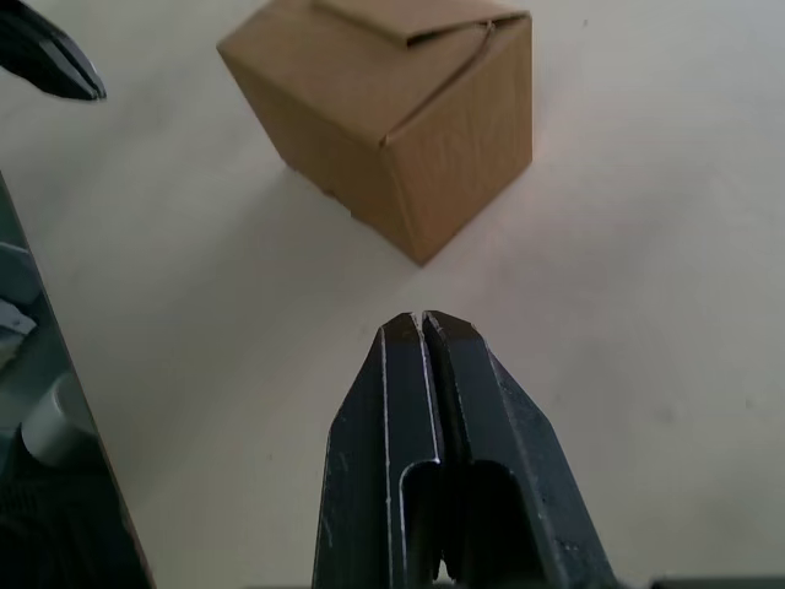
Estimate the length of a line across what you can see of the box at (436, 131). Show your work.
Real size ≈ 11.0 cm
Edge pixels: (268, 131), (530, 131)
Apparent size = 530 - 268 = 262 px
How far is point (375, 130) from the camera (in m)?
0.140
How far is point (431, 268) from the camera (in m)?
0.181
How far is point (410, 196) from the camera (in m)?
0.156
